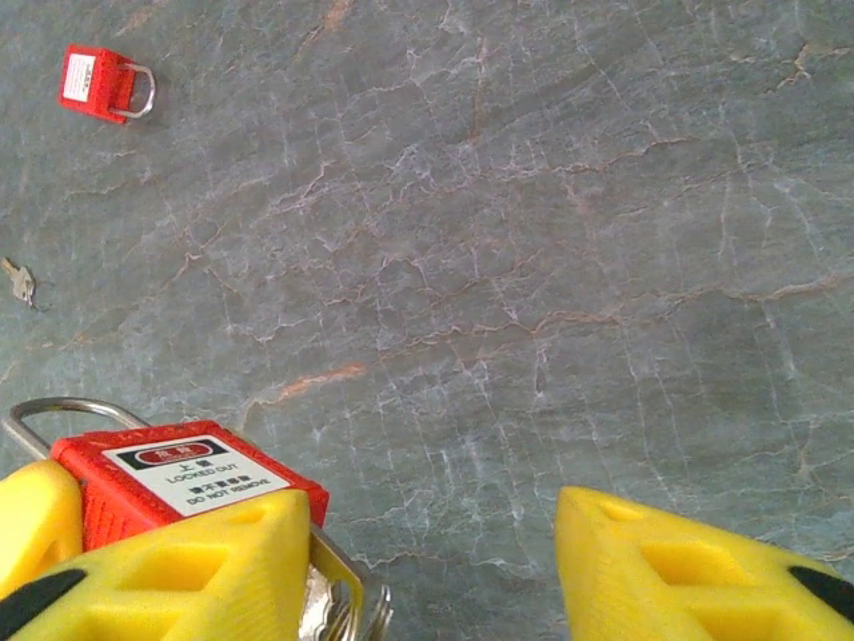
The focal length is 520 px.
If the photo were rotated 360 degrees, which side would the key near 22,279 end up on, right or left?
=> left
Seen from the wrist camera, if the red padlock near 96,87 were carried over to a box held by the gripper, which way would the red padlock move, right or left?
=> right
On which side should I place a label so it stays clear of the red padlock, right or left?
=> right
